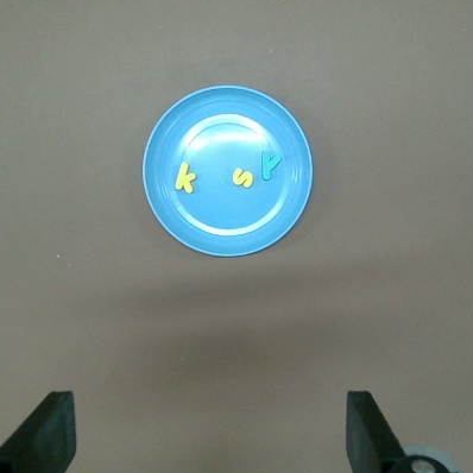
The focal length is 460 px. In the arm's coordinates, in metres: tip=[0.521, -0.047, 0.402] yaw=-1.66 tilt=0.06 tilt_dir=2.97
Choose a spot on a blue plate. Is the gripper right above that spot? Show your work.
Blue plate: at (227, 220)
Going straight down, the gripper lands at: (234, 230)
Gap right in the picture ≈ -0.008 m
Gap up in the picture ≈ 0.013 m
Picture right, in the arm's axes = (cos(yaw), sin(yaw)) = (cos(-1.66), sin(-1.66)) = (-0.089, -0.996)
Picture up, in the arm's axes = (-sin(yaw), cos(yaw)) = (0.996, -0.089)
Move = gap right * picture right + gap up * picture up = -0.008 * (-0.089, -0.996) + 0.013 * (0.996, -0.089) = (0.014, 0.007) m
Goal = tip + move = (0.521, -0.047) + (0.014, 0.007) = (0.535, -0.040) m
Distance to move = sqrt(0.014^2 + 0.007^2) = 0.016 m
Lined up (within 0.02 m)? 0.016 < 0.02, so yes
